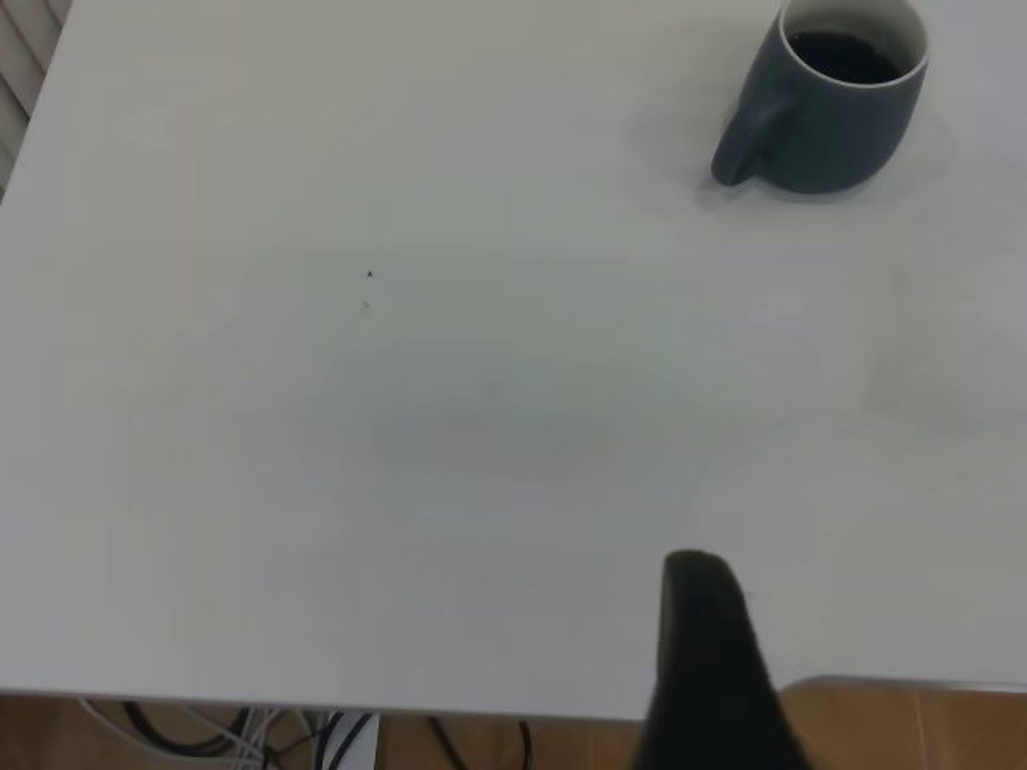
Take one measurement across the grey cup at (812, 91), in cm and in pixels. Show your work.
Real size ≈ 9.3 cm
Opposite edges: (752, 66), (906, 131)
Size in the image = √((906 - 752)² + (131 - 66)²) = 167 px
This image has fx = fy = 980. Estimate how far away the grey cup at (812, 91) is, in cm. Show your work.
Distance = focal length · real size / size in the image = 980 · 9.3 / 167 = 54.6 cm
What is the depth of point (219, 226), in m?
0.57
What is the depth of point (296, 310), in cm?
54.3
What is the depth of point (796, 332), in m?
0.54
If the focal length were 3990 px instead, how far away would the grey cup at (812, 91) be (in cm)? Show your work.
Distance = focal length · real size / size in the image = 3990 · 9.3 / 167 = 222.2 cm
